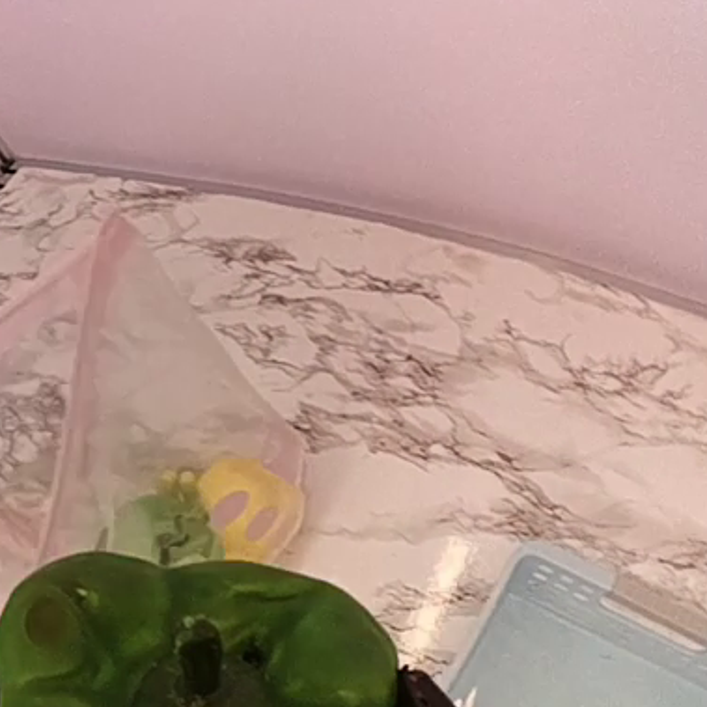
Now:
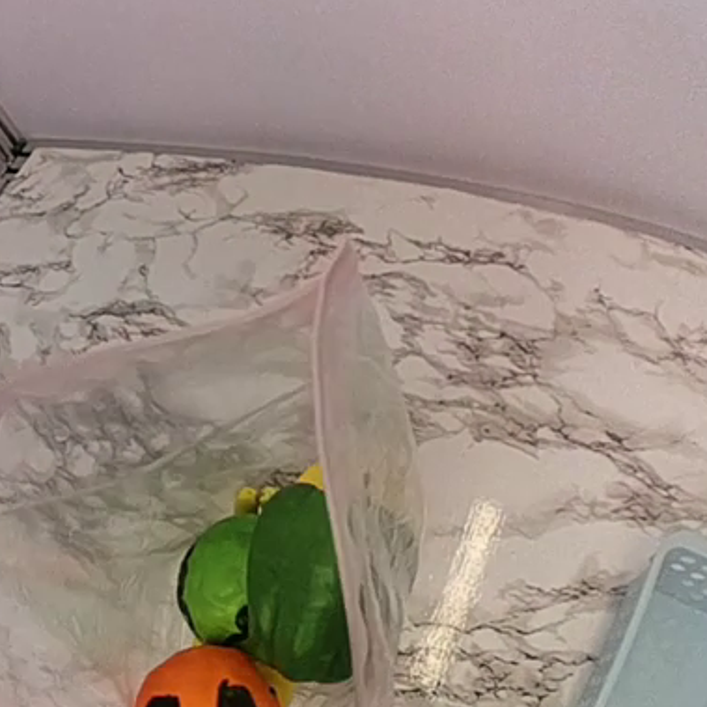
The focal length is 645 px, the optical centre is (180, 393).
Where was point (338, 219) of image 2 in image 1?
[274, 246]
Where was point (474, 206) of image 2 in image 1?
[401, 240]
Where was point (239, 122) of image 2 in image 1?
[198, 154]
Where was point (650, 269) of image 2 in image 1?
[562, 304]
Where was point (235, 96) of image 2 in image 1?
[194, 130]
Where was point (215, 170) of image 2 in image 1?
[173, 197]
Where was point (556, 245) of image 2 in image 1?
[473, 278]
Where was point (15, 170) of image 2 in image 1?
[1, 186]
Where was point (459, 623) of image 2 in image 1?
hidden
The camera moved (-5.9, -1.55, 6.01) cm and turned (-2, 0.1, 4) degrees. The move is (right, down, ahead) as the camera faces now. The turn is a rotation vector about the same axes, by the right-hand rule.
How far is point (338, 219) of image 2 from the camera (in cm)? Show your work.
In image 1: (274, 246)
Lens distortion: too large to triangulate
Depth ~ 54.2 cm
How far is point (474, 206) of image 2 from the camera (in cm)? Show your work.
In image 1: (401, 240)
Lens distortion: too large to triangulate
Depth ~ 49.9 cm
